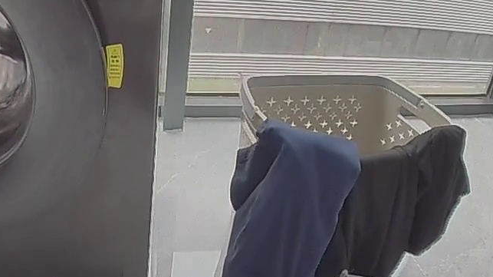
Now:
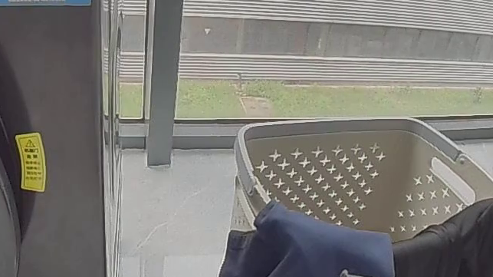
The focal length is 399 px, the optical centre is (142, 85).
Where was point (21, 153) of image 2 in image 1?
[108, 59]
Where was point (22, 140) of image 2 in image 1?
[110, 49]
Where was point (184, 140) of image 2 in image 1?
[194, 109]
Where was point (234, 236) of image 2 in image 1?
[241, 154]
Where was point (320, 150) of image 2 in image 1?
[307, 99]
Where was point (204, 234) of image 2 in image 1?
[213, 181]
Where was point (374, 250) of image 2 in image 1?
[345, 150]
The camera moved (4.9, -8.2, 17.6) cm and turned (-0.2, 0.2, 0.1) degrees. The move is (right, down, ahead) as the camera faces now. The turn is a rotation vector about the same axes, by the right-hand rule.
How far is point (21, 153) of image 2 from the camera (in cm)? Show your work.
Match in image 1: (108, 59)
Lens distortion: small
Corrected for the turn = (108, 59) rotated by (0.2, -0.2, -0.1) degrees = (107, 58)
Disparity in y = 58 - 153 = -95 px
Pixels from centre = 58 - 85 = -27 px
Depth = (focal length * move down - pixels from centre * move ahead) / disparity = (399 * (-8.2) - (-27) * 17.6) / (-95) = (-3271.8 - (-475.2)) / (-95) = -2796.6 / (-95) = 29.4 cm
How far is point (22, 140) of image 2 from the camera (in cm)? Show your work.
Match in image 1: (110, 49)
Lens distortion: small
Corrected for the turn = (110, 49) rotated by (0.2, -0.2, -0.1) degrees = (109, 48)
Disparity in y = 48 - 140 = -92 px
Pixels from centre = 48 - 85 = -37 px
Depth = (focal length * move down - pixels from centre * move ahead) / disparity = (399 * (-8.2) - (-37) * 17.6) / (-92) = (-3271.8 - (-651.2)) / (-92) = -2620.6 / (-92) = 28.5 cm
